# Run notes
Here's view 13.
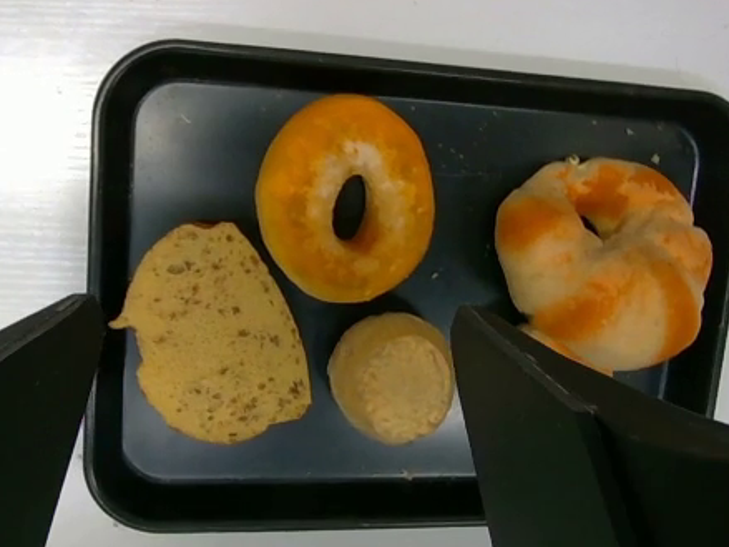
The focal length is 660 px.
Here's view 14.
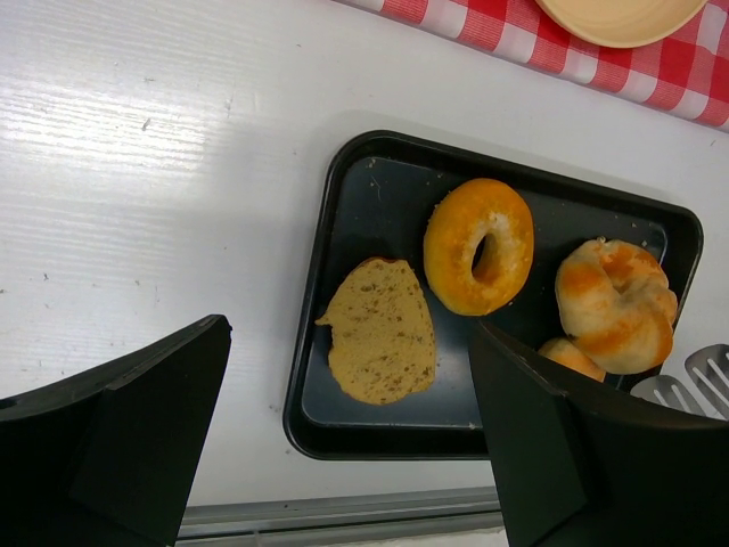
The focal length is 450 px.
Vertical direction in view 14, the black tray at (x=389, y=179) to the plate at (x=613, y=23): up.
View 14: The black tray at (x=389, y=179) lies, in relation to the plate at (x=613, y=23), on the left side of it in the image.
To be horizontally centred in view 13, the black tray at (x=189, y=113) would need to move right.
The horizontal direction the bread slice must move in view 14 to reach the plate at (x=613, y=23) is right.
